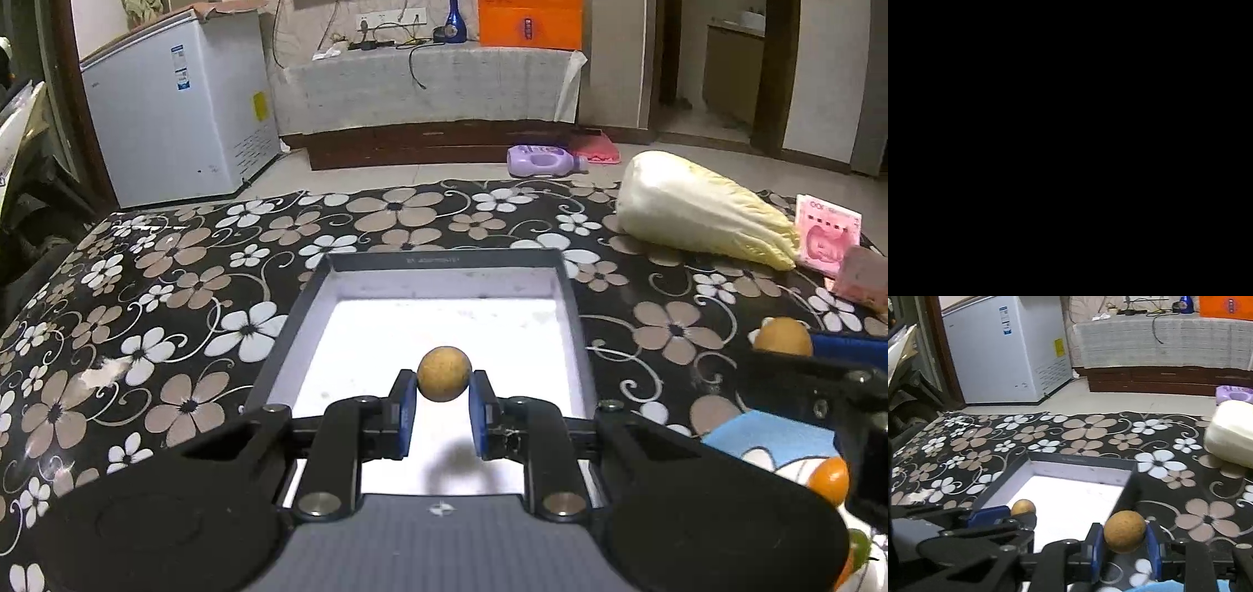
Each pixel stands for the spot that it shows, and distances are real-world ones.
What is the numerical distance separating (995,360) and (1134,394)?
1033 millimetres

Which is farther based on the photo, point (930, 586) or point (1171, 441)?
point (1171, 441)

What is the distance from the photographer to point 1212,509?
293 mm

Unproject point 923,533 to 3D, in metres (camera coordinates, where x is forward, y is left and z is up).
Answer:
(0.150, 0.092, -0.052)

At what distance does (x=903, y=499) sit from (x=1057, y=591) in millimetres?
515

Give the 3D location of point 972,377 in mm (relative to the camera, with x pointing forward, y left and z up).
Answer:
(2175, 806, 543)

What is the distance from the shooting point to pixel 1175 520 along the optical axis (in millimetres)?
295

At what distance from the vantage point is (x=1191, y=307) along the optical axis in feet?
5.277

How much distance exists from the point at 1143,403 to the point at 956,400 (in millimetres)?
1582

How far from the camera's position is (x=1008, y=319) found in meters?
1.740

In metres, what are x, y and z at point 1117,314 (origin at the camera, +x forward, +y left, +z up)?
(1.950, -0.315, 0.975)

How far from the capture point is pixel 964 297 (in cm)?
218.9

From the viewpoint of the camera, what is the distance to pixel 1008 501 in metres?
0.388

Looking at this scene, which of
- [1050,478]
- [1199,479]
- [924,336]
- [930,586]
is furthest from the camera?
[924,336]

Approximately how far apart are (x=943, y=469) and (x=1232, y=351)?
1.572m

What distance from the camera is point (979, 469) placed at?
492mm

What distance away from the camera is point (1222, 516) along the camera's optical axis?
280 millimetres

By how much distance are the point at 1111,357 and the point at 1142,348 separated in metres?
0.227

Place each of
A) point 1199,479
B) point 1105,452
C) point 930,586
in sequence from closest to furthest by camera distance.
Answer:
point 930,586 < point 1199,479 < point 1105,452

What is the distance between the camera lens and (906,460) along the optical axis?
611 millimetres

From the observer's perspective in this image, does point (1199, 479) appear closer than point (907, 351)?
Yes

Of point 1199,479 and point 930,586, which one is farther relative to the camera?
point 1199,479

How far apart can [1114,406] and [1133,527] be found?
5.428 feet
